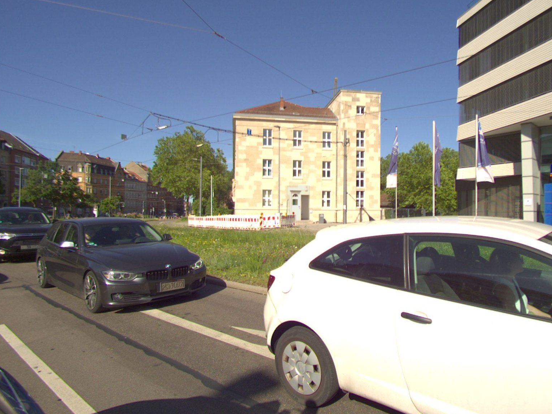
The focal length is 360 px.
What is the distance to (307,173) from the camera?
42845 mm

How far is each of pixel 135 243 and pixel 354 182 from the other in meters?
37.5

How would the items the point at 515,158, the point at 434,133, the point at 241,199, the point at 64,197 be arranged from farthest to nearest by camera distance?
the point at 64,197 > the point at 241,199 > the point at 515,158 > the point at 434,133

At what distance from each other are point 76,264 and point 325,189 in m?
38.4

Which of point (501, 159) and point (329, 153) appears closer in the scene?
point (501, 159)

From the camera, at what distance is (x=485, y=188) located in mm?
34150

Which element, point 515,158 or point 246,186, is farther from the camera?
point 246,186

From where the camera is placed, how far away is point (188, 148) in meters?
63.7

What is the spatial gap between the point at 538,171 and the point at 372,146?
17780mm

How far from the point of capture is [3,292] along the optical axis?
7.18m

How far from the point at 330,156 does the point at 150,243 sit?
38.2 m

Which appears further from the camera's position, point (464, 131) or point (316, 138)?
point (316, 138)

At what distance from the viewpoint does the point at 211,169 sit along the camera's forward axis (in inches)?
2665

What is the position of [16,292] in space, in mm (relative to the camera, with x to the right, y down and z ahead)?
(-4959, 1596, 7145)

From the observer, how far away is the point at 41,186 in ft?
223

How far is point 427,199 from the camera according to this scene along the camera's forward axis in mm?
62184

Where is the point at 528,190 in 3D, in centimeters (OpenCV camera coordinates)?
(1994, -124, 2740)

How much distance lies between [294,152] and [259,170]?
4.68m

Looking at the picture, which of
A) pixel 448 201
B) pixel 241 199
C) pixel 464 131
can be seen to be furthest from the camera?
pixel 448 201

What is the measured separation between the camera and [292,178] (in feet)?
140

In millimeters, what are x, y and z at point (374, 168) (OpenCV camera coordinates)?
(11803, -4511, 42287)

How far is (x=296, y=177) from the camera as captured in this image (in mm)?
42859

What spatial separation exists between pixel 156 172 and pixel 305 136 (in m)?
30.2
